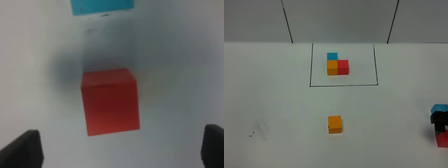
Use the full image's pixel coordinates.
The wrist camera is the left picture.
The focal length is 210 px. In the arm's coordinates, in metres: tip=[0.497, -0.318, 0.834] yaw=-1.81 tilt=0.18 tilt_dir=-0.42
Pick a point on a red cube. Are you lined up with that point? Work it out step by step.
Red cube: at (110, 101)
Spot straight below the gripper: (112, 113)
Gap right in the picture: about -0.001 m
Gap up in the picture: about 0.010 m
Picture right, in the arm's axes = (cos(yaw), sin(yaw)) = (cos(-1.81), sin(-1.81)) = (-0.237, -0.972)
Picture up, in the arm's axes = (-sin(yaw), cos(yaw)) = (0.972, -0.237)
Move = gap right * picture right + gap up * picture up = -0.001 * (-0.237, -0.972) + 0.010 * (0.972, -0.237) = (0.010, -0.001) m
Goal = tip + move = (0.497, -0.318) + (0.010, -0.001) = (0.507, -0.319) m
Length of the move = sqrt(0.010^2 + (-0.001)^2) = 0.010 m
Lined up (within 0.02 m)? 0.010 < 0.02, so yes
